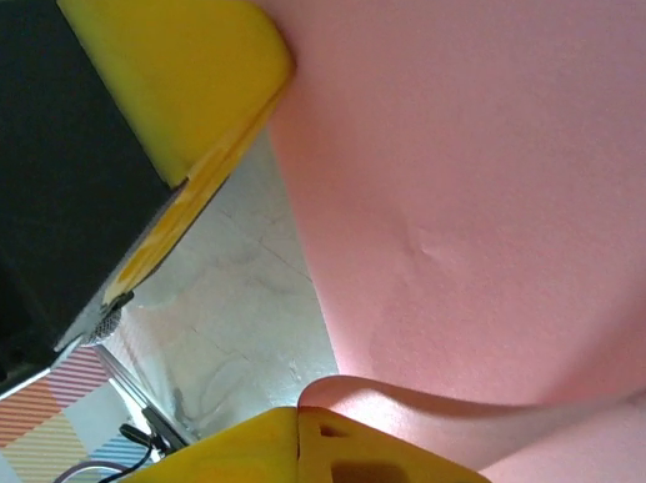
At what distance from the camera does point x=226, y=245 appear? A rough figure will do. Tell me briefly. From where the picture was taken, point x=226, y=245 is about 7 inches away.
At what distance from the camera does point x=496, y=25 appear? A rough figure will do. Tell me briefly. From where the picture was taken, point x=496, y=25 is about 3 inches away.
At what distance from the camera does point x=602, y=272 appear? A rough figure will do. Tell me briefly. From where the picture was taken, point x=602, y=272 is about 3 inches away.
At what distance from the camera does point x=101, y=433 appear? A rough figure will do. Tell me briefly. From where the picture was taken, point x=101, y=433 is about 28 inches away.
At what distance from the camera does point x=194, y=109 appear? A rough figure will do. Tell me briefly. From where the picture was taken, point x=194, y=109 is about 3 inches away.
